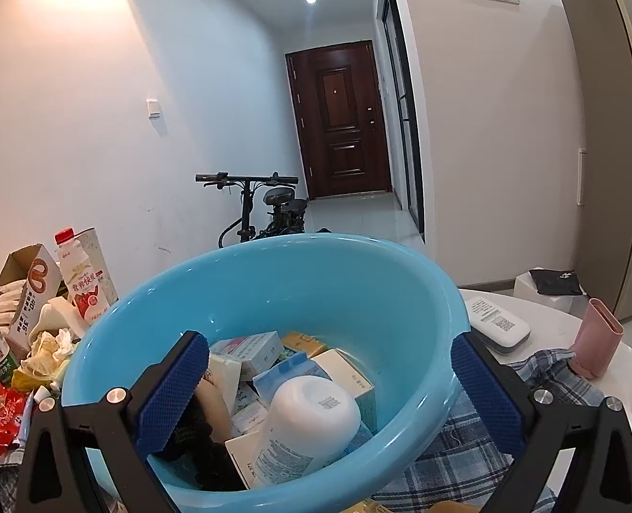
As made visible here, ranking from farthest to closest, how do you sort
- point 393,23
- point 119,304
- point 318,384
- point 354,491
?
point 393,23 > point 119,304 > point 318,384 > point 354,491

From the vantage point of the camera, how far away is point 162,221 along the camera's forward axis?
1.234 metres

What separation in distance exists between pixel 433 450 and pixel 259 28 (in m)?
3.453

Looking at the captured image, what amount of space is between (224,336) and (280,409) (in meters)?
0.232

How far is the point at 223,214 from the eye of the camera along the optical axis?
70.77 inches

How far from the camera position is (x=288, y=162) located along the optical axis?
3.283 m

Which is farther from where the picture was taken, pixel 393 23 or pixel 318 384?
pixel 393 23

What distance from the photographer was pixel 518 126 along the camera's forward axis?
1.067 meters

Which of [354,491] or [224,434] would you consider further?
[224,434]

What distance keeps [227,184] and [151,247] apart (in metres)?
0.447

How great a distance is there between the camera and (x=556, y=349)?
20.7cm

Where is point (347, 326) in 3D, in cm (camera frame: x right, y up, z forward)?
(3.2, -7.2, 29.3)

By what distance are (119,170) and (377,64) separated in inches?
131.39

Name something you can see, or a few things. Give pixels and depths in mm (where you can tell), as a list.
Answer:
- white bottle [307,422]: 103 mm
- pink cup [597,337]
- milk bottle [85,285]: 391 mm
- basin [283,251]: 327 mm

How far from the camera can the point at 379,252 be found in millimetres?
265

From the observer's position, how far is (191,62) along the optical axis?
4.438 feet

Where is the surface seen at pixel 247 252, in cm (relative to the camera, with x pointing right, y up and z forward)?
(-7.8, 0.5, 33.0)

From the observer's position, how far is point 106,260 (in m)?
0.891
